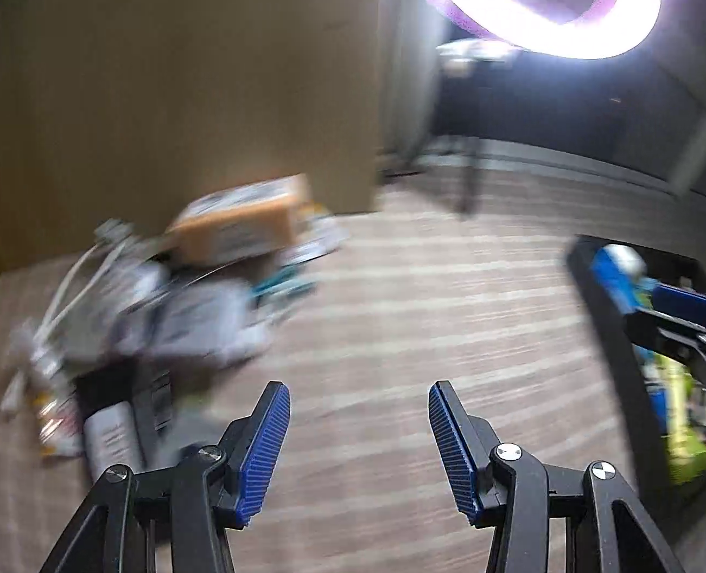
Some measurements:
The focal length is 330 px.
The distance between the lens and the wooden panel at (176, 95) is 246 mm.
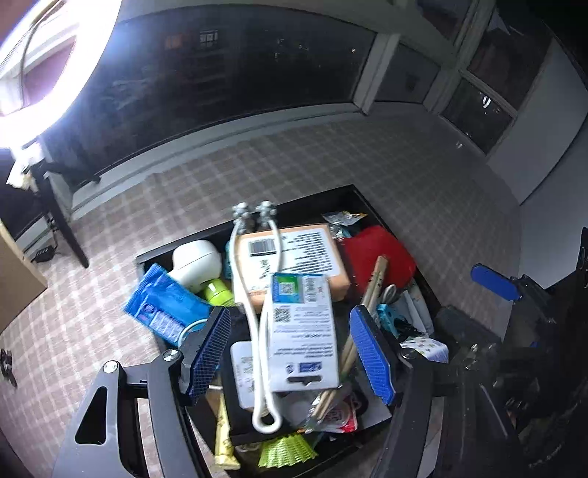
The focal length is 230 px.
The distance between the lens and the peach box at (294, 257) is 226 mm.
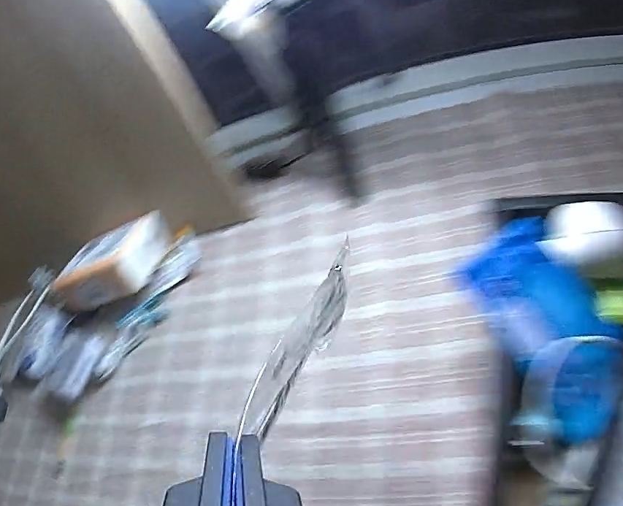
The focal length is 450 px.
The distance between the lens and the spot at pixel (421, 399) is 271 mm.
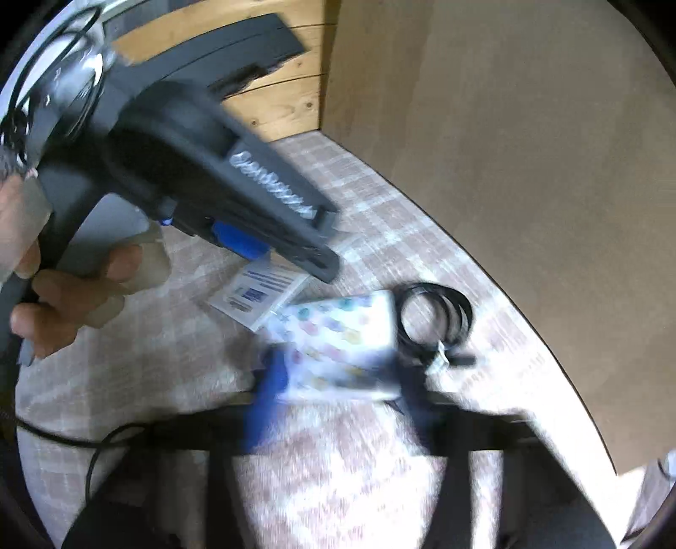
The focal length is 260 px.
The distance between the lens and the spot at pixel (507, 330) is 163 mm.
